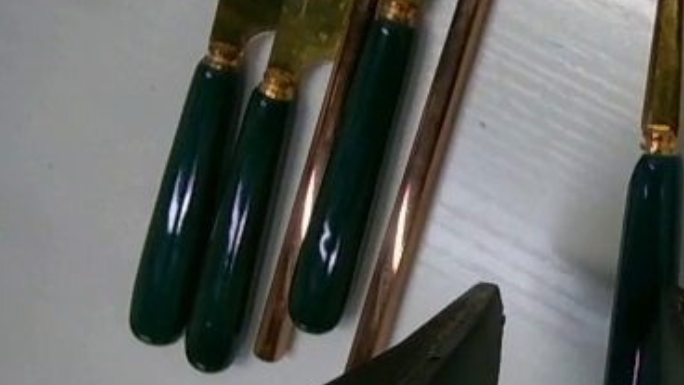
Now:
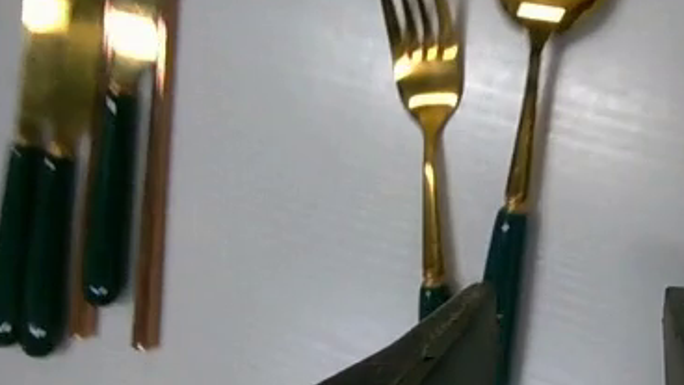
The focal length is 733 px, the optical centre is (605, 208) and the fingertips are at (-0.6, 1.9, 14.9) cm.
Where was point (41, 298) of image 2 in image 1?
[222, 300]
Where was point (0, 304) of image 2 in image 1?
[161, 296]
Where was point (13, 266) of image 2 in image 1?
[189, 252]
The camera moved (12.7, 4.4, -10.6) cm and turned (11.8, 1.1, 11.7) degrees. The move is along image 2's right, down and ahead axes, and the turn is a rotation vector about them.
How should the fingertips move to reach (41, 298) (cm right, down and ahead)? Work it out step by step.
Match in image 1: (222, 300)
Lens distortion: small
With the camera's turn undone = (222, 300) rotated by (-11.8, -1.1, -11.7) degrees = (225, 545)
Shift in y = 545 - 298 = 247 px
Pixels from centre = 545 - 208 = 337 px
Depth = (focal length × move down - pixels from centre × move ahead) / shift = (733 × 4.4 - 337 × (-10.6)) / 247 = (3225.2 - (-3572.2)) / 247 = 6797.4 / 247 = 27.5 cm
Right of the camera ≈ -21.5 cm
Down from the camera ≈ 3.4 cm
From the fingertips = (right, down, depth) - fingertips = (-21.5, 3.4, 27.5) - (-0.6, 1.9, 14.9) = (-20.9, 1.5, 12.6) cm
If I closed now, would that point be between the fingertips? no
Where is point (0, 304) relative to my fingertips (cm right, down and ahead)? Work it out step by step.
Match in image 1: (161, 296)
Lens distortion: small
With the camera's turn undone = (161, 296) rotated by (-11.8, -1.1, -11.7) degrees = (159, 555)
Shift in y = 555 - 304 = 251 px
Pixels from centre = 555 - 208 = 347 px
Depth = (focal length × move down - pixels from centre × move ahead) / shift = (733 × 4.4 - 347 × (-10.6)) / 251 = (3225.2 - (-3678.2)) / 251 = 6903.4 / 251 = 27.5 cm
Right of the camera ≈ -23.1 cm
Down from the camera ≈ 3.6 cm
From the fingertips = (right, down, depth) - fingertips = (-23.1, 3.6, 27.5) - (-0.6, 1.9, 14.9) = (-22.5, 1.7, 12.6) cm
If I closed now, would that point be between the fingertips? no
